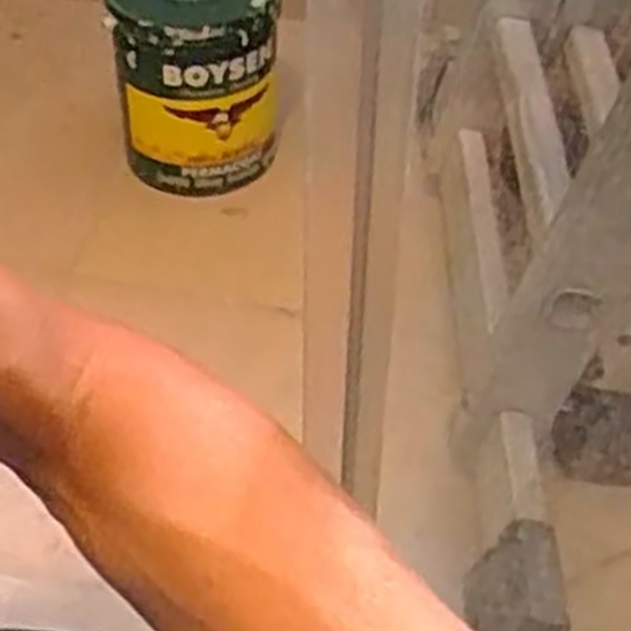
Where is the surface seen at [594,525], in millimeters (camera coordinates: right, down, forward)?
(202, 151, 830)

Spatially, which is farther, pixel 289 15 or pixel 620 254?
pixel 289 15

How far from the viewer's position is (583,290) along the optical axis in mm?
702

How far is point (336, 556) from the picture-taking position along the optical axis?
0.284 metres

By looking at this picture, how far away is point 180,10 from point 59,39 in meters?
0.377

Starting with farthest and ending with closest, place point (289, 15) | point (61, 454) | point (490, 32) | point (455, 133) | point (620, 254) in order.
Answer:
point (289, 15)
point (455, 133)
point (490, 32)
point (620, 254)
point (61, 454)

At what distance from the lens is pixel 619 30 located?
0.957m

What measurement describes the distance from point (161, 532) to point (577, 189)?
44.3 cm

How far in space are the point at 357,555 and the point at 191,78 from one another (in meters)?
0.731

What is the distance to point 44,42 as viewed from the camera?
124.8cm

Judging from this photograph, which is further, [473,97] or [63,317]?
[473,97]

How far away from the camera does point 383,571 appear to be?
0.281 metres

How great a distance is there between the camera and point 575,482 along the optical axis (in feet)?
2.766

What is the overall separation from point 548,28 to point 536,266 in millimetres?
376

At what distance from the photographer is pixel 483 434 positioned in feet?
2.537

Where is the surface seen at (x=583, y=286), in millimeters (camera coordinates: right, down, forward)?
(168, -20, 699)

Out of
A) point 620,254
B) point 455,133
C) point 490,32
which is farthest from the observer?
point 455,133

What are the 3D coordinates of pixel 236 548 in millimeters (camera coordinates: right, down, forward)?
(-22, 62, 291)

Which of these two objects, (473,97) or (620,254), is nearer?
(620,254)

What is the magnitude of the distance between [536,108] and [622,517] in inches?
12.69

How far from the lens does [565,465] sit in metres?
0.836

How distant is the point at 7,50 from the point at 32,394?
1.055m

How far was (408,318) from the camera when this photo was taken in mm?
965
